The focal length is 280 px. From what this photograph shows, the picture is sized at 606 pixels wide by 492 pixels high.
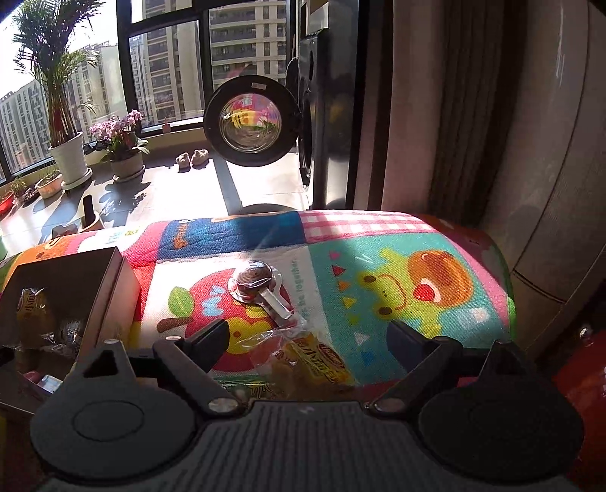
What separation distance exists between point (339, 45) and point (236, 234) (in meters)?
0.538

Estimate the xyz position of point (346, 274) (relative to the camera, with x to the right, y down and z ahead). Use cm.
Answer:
(4.6, 2.4, 31.9)

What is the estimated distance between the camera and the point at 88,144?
5.944ft

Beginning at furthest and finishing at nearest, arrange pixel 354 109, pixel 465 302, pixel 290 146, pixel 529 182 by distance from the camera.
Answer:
1. pixel 290 146
2. pixel 354 109
3. pixel 529 182
4. pixel 465 302

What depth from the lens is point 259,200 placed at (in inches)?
58.51

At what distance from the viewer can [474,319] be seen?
266mm

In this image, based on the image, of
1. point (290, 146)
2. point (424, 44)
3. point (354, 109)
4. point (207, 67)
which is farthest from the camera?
point (207, 67)

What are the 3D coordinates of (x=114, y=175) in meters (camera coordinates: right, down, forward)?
(-1.490, -0.614, 1.771)

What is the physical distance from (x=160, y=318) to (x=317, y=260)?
0.632 feet

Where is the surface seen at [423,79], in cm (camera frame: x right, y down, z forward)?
(18.7, -28.0, 36.2)

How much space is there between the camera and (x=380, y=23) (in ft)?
1.173

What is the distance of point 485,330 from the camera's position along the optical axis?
0.254m

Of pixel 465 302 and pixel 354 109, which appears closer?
pixel 465 302

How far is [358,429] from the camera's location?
48mm

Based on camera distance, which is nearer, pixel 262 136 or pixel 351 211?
pixel 351 211

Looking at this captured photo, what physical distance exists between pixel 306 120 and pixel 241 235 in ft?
3.322

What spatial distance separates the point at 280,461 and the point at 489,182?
0.662 m

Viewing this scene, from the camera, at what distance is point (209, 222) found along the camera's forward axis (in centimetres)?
38.7

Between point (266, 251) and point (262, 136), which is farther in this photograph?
point (262, 136)

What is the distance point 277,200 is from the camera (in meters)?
1.487

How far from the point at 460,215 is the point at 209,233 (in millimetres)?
505

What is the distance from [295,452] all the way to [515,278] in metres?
0.545

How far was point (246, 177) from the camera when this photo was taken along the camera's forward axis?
168.1 centimetres
